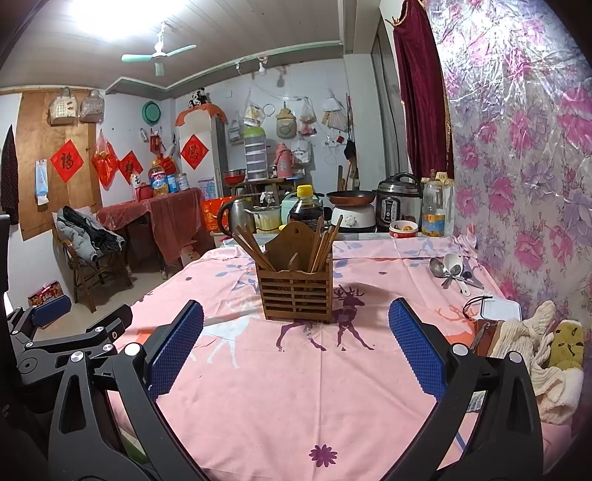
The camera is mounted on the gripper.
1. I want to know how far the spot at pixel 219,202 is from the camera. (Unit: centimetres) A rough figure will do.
229cm.
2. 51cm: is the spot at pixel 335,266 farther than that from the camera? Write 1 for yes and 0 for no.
1
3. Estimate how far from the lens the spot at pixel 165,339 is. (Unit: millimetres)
79mm.
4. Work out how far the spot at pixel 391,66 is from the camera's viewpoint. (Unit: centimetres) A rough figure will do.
188cm.
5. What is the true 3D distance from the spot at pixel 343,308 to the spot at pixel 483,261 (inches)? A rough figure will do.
20in.
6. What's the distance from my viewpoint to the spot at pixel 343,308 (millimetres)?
479mm.
